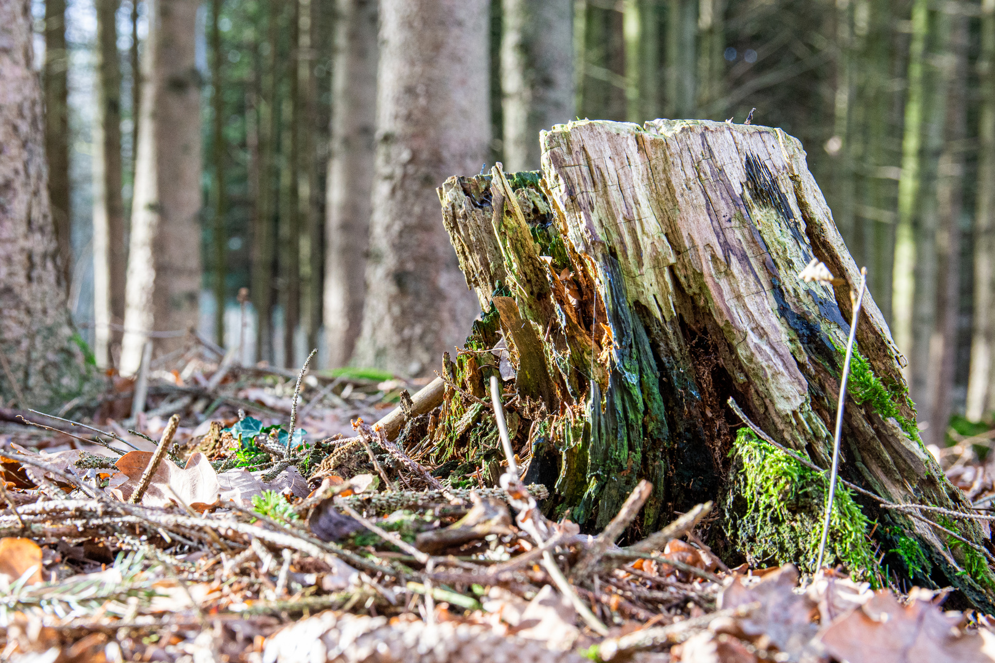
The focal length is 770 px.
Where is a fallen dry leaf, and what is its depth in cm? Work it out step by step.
Position in the image: (170, 481)
Opposite edges: (112, 477), (220, 487)
Size in pixels = sqrt((220 - 112)^2 + (487 - 477)^2) = 108 px
Physical size ≈ 8.5 cm
Distance = focal length * physical size / size in pixels = 770 * 8.5 / 108 = 60.6 cm
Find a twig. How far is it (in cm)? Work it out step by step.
Position in the image: (839, 414)
Opposite edges: (818, 566), (866, 267)
Size in pixels = sqrt((866 - 818)^2 + (566 - 267)^2) = 303 px
Physical size ≈ 21.6 cm
Distance = focal length * physical size / size in pixels = 770 * 21.6 / 303 = 54.9 cm
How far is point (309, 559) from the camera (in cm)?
49.8
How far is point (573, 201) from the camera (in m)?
0.610
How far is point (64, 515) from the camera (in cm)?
53.8
